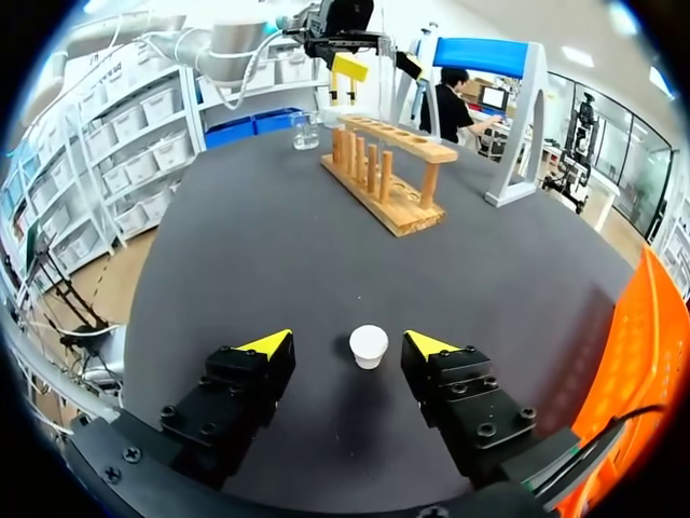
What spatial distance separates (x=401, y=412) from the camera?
10.8 centimetres

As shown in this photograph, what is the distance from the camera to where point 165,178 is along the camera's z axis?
1.575m

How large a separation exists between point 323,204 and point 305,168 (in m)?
0.139

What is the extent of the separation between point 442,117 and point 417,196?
1511mm

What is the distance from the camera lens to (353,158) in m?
0.295

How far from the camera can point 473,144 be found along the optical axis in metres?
1.583

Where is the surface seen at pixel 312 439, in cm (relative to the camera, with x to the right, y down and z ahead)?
(-2.2, 10.8, 9.7)

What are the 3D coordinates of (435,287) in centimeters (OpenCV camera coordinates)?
(7.1, 3.0, 17.9)

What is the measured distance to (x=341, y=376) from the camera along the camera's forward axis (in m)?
0.129

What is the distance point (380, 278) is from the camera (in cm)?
18.9

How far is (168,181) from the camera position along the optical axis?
62.92 inches

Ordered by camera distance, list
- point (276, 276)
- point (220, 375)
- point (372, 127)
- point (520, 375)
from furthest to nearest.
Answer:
point (372, 127)
point (276, 276)
point (520, 375)
point (220, 375)

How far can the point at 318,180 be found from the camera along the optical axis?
33.5 cm

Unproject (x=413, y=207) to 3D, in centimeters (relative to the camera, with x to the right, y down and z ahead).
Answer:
(7.1, -4.9, 24.4)

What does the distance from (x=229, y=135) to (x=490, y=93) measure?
2.417 m

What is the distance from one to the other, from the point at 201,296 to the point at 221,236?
88 millimetres

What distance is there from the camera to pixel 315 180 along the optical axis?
0.336 meters

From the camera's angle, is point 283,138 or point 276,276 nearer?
point 276,276

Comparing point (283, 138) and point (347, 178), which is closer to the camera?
point (347, 178)

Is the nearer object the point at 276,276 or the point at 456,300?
the point at 456,300

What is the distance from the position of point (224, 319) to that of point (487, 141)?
11.927 ft

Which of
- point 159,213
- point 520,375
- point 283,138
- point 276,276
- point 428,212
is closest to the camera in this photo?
point 520,375

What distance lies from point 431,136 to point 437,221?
392 mm
